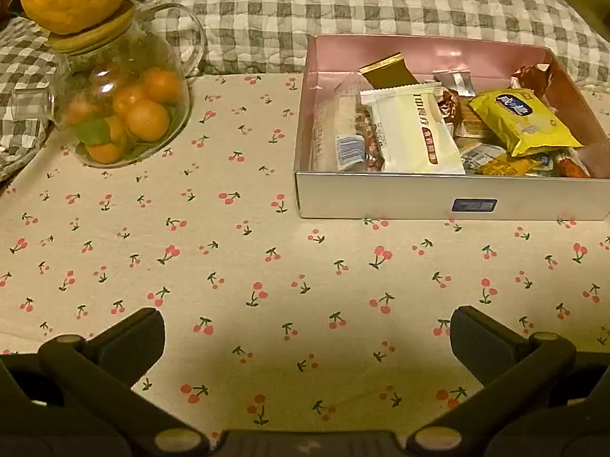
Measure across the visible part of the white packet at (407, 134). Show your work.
Actual span ≈ 5.2 cm
Edge pixels: (378, 142), (448, 125)
Span in pixels = √((448 - 378)² + (142 - 125)²) = 72 px
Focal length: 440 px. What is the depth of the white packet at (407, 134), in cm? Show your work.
Distance = focal length · actual span / span in pixels = 440 · 5.2 / 72 = 31.8 cm
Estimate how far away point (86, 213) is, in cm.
34.2
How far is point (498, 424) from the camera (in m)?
0.061
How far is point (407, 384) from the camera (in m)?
0.234
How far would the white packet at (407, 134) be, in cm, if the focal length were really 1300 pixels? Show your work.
Distance = focal length · actual span / span in pixels = 1300 · 5.2 / 72 = 93.9 cm
